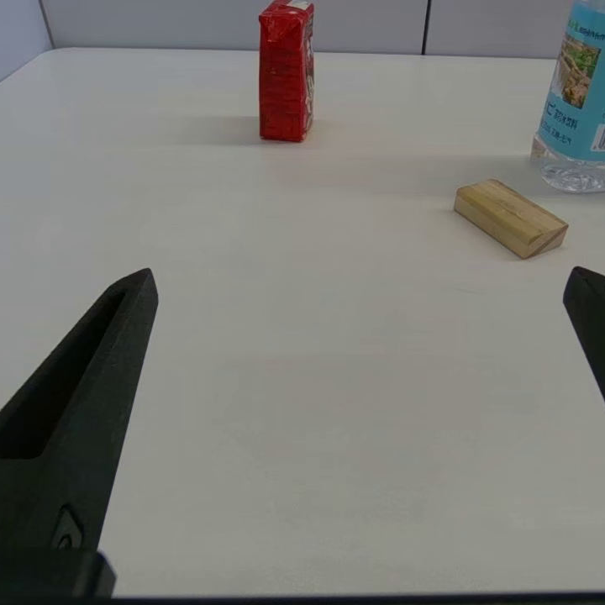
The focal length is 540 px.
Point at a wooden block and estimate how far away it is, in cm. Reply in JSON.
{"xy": [497, 208], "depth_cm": 31.2}
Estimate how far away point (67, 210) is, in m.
0.331
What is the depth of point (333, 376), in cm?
23.2
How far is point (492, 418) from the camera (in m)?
0.216
